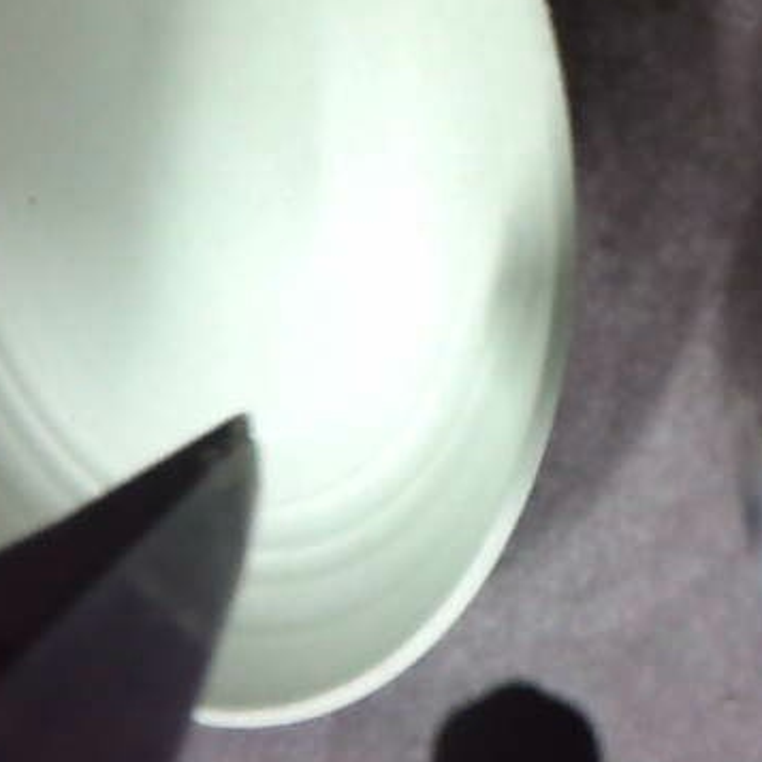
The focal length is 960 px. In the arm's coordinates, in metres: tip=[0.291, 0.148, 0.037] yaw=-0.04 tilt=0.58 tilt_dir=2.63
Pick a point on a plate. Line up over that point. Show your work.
Plate: at (124, 171)
Where the gripper would land: (529, 424)
Offset right in the picture ≈ -0.100 m
Offset up in the picture ≈ 0.034 m
Picture right, in the arm's axes = (cos(yaw), sin(yaw)) = (cos(-0.04), sin(-0.04)) = (0.999, -0.040)
Picture up, in the arm's axes = (-sin(yaw), cos(yaw)) = (0.040, 0.999)
Move = offset right × picture right + offset up × picture up = -0.100 × (0.999, -0.040) + 0.034 × (0.040, 0.999) = (-0.099, 0.038) m
Goal = tip + move = (0.291, 0.148) + (-0.099, 0.038) = (0.192, 0.186) m
Length of the move = √((-0.099)² + 0.038²) = 0.106 m
Lined up already (within 0.02 m)? 0.106 ≥ 0.02, so no
